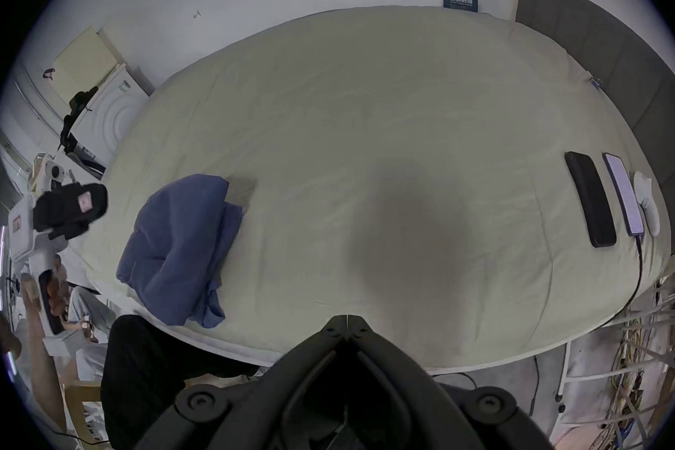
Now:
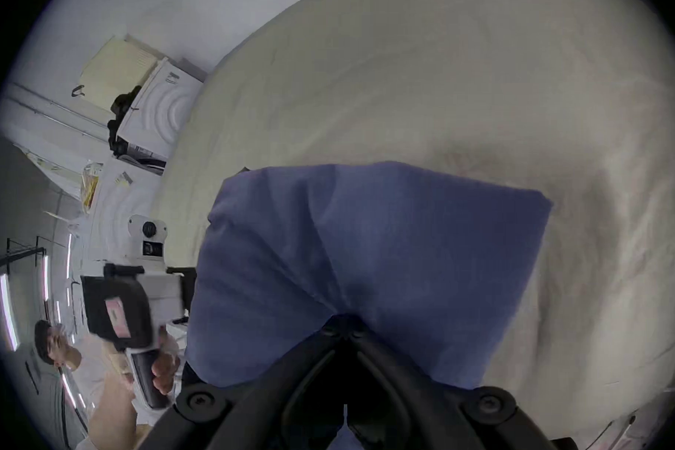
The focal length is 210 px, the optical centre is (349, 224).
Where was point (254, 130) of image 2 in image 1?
[175, 160]
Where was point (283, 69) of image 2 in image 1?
[199, 119]
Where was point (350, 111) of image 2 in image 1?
[218, 158]
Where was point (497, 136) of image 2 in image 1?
[266, 172]
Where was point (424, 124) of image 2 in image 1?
[241, 168]
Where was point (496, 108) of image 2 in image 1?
[273, 158]
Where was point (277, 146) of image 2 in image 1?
[184, 173]
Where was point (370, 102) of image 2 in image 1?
[227, 154]
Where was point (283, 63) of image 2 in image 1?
[201, 113]
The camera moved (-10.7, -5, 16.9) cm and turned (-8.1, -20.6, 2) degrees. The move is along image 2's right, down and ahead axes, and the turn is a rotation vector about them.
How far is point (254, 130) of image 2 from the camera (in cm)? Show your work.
Same point in image 1: (175, 160)
Lens distortion: too large to triangulate
Estimated depth ≈ 24.0 cm
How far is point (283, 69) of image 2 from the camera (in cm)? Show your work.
Same point in image 1: (199, 119)
Lens distortion: too large to triangulate
Estimated depth ≈ 25.0 cm
